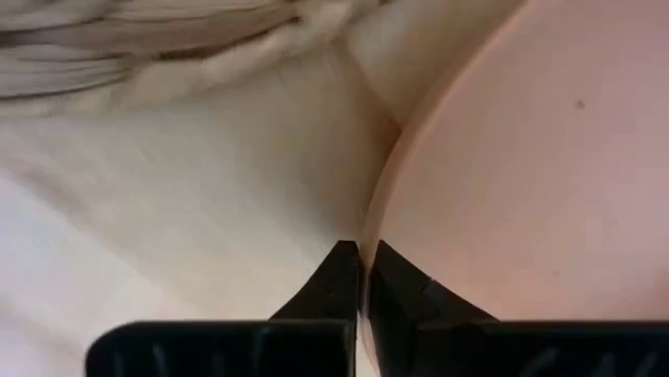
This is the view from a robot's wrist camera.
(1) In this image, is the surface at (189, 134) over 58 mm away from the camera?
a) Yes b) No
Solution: a
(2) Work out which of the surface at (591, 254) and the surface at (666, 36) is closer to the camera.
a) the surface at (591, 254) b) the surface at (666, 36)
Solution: b
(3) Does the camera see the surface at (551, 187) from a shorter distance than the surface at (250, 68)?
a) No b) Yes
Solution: a
